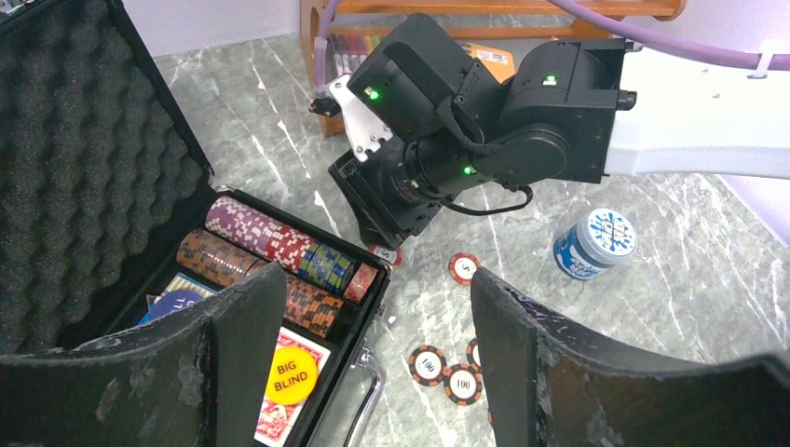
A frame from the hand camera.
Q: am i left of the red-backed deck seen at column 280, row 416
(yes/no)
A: no
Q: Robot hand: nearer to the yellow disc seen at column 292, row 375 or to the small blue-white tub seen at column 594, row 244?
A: The nearer one: the yellow disc.
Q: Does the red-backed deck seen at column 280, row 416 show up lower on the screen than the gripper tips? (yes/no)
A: Yes.
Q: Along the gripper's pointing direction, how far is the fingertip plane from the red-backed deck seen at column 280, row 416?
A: 0.7 cm from the fingertips.
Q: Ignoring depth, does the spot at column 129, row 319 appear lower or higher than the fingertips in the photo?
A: In the photo, the spot at column 129, row 319 appears lower than the fingertips.
